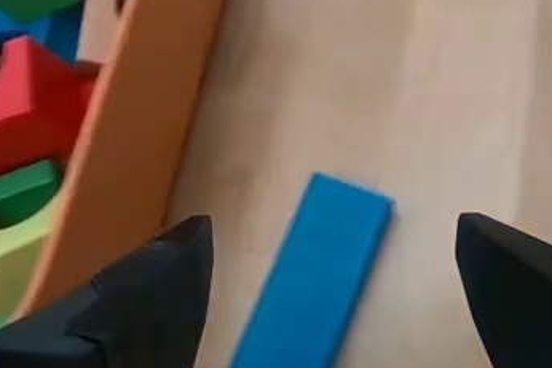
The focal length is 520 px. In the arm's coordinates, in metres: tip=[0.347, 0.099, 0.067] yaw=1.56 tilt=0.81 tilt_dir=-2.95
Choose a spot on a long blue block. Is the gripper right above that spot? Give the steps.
Long blue block: at (307, 303)
Going straight down, the gripper lands at: (360, 296)
Offset right in the picture ≈ -0.017 m
Offset up in the picture ≈ -0.002 m
Picture right, in the arm's axes = (cos(yaw), sin(yaw)) = (cos(1.56), sin(1.56)) = (0.011, 1.000)
Picture up, in the arm's axes = (-sin(yaw), cos(yaw)) = (-1.000, 0.011)
Move = offset right × picture right + offset up × picture up = -0.017 × (0.011, 1.000) + (-0.002) × (-1.000, 0.011) = (0.002, -0.017) m
Target = tip + move = (0.347, 0.099) + (0.002, -0.017) = (0.349, 0.082) m
Length of the move = √(0.002² + (-0.017)²) = 0.017 m
Lined up (within 0.02 m)? 0.017 < 0.02, so yes
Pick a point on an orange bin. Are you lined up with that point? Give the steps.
Orange bin: at (139, 104)
Going straight down, the gripper lands at: (360, 296)
Offset right in the picture ≈ -0.058 m
Offset up in the picture ≈ 0.049 m
Picture right, in the arm's axes = (cos(yaw), sin(yaw)) = (cos(1.56), sin(1.56)) = (0.011, 1.000)
Picture up, in the arm's axes = (-sin(yaw), cos(yaw)) = (-1.000, 0.011)
Move = offset right × picture right + offset up × picture up = -0.058 × (0.011, 1.000) + 0.049 × (-1.000, 0.011) = (-0.050, -0.057) m
Target = tip + move = (0.347, 0.099) + (-0.050, -0.057) = (0.297, 0.042) m
Length of the move = √((-0.050)² + (-0.057)²) = 0.076 m
Lined up (within 0.02 m)? 0.076 ≥ 0.02, so no
